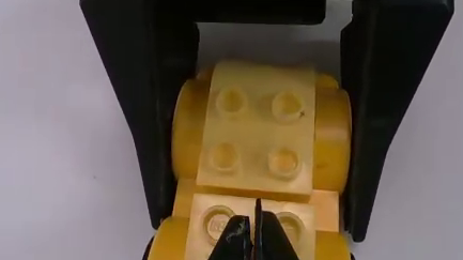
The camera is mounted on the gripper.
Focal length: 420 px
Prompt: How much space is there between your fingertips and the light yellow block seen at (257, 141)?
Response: Something like 3.1 cm.

